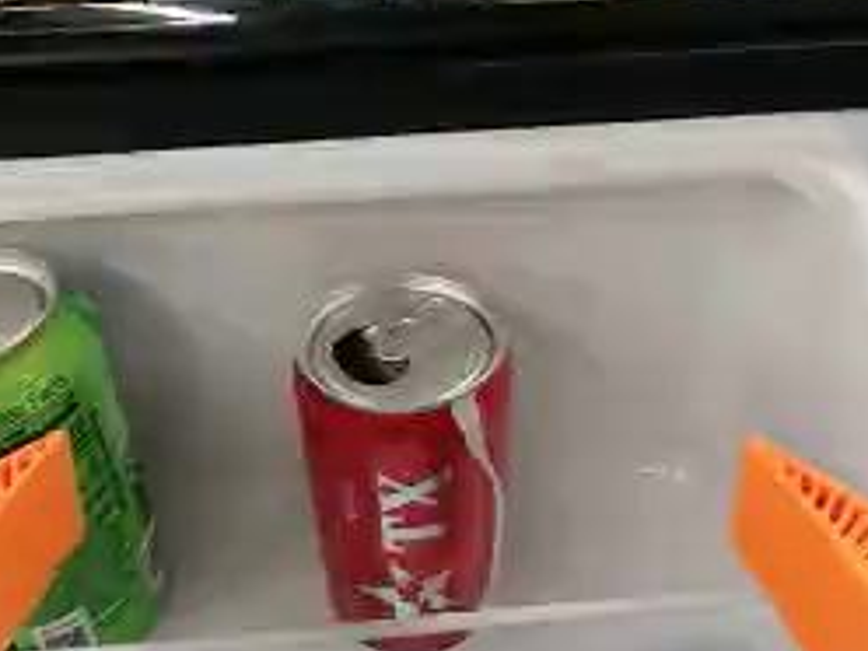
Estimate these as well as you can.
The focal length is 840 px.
real length of the red can?
9.3 centimetres

Does the red can measure less than 2 centimetres from side to side?
no

From the camera, how far is the red can?
20.1 centimetres

